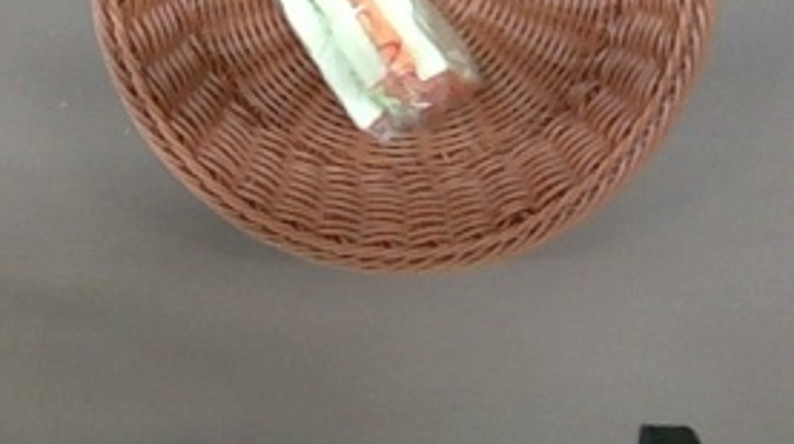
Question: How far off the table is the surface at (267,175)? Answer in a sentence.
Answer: It's 3.3 centimetres up.

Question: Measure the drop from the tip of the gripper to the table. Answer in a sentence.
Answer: The drop is 42.6 centimetres.

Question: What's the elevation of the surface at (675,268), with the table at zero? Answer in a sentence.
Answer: Its height is 0.0 centimetres.

